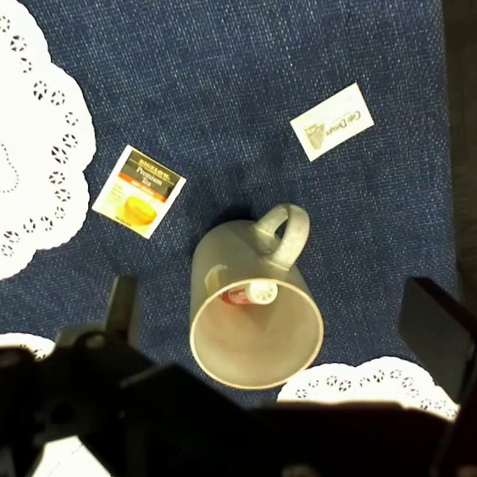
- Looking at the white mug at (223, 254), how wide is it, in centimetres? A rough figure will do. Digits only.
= 8
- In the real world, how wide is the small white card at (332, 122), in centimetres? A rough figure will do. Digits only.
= 4
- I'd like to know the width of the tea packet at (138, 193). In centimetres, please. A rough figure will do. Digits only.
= 6
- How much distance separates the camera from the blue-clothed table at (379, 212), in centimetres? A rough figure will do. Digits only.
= 42
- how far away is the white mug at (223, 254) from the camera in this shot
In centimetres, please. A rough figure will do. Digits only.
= 36
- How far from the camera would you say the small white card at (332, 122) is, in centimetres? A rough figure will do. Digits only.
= 39
